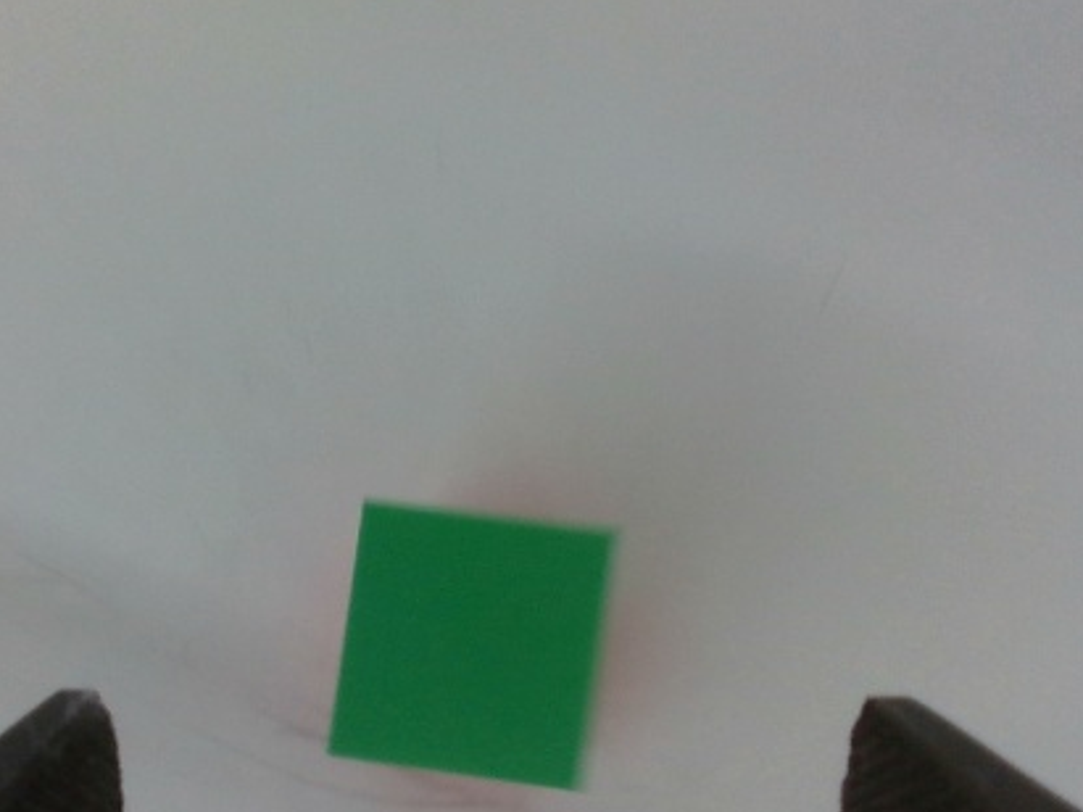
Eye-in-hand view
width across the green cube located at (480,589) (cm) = 4.8
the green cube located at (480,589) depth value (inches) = 9.2
